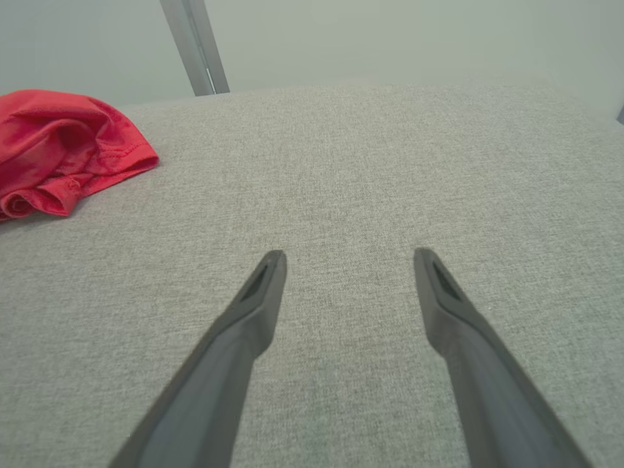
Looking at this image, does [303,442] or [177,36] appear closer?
[303,442]

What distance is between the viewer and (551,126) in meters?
0.260

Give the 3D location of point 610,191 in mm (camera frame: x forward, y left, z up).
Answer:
(196, -201, 29)

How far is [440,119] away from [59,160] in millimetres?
299

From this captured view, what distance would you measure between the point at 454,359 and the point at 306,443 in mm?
80

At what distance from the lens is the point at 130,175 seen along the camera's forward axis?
0.251 meters

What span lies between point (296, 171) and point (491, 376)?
19.5cm

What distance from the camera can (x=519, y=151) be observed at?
0.769 feet

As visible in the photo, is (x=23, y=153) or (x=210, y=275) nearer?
(x=210, y=275)

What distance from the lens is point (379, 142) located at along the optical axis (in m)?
0.257

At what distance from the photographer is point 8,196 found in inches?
8.30

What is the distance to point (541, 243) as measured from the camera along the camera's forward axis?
0.565ft

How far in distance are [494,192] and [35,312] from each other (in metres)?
0.278

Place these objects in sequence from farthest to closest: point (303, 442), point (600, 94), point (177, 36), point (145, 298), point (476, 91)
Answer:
point (600, 94) → point (177, 36) → point (476, 91) → point (145, 298) → point (303, 442)

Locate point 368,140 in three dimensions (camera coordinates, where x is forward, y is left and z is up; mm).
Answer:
(261, -47, 77)

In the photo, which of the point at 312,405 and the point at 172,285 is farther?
the point at 172,285

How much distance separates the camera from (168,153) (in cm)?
27.2

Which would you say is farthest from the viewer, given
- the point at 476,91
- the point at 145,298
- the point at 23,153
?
the point at 476,91

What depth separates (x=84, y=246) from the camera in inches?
8.03

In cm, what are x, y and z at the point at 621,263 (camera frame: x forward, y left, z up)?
(15.8, -16.9, -1.6)

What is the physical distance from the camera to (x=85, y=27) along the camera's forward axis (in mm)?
599

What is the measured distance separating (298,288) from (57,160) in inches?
7.68

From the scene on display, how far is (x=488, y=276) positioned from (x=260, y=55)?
650 mm
